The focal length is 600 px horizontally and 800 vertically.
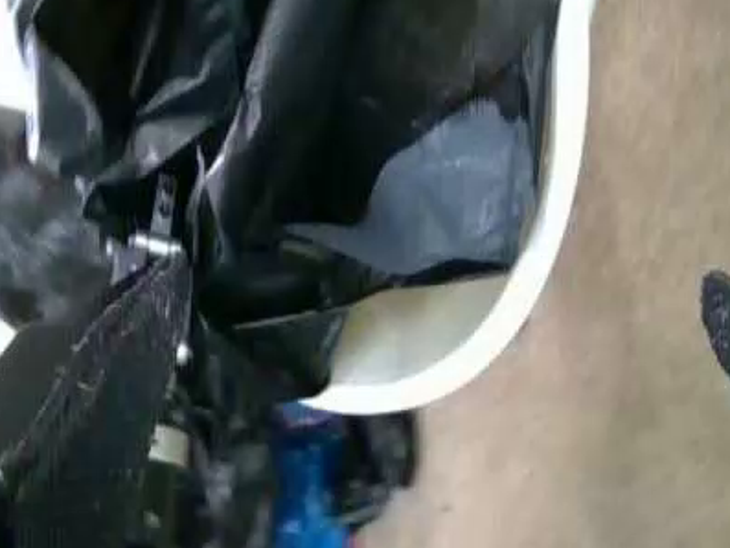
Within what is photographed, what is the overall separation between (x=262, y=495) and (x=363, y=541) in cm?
18.0

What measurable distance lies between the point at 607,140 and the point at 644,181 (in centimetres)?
5.1

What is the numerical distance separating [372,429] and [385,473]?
44 millimetres

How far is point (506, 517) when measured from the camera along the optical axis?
619 mm

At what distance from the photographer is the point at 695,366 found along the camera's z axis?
1.568 ft

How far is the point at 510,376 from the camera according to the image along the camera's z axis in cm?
63.0

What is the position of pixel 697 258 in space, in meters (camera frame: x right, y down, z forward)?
(0.271, -0.010, 0.485)

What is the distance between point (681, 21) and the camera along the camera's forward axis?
1.692 feet

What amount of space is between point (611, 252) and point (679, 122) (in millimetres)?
102

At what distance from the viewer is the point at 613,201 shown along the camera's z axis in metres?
0.552

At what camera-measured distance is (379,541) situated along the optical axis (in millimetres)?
780

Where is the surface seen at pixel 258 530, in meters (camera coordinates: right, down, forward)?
(-0.125, 0.224, 0.696)

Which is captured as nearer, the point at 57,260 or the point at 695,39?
the point at 695,39

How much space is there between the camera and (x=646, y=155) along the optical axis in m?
0.531

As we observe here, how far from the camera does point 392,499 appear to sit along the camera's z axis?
764mm

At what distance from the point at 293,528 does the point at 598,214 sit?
1.496 feet

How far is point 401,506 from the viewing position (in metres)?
0.752

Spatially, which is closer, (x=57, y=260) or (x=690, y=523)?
(x=690, y=523)

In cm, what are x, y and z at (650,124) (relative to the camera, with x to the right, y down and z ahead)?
(25.4, -10.0, 53.1)

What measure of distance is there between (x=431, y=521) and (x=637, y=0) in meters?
0.473

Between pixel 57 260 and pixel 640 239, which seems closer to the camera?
pixel 640 239
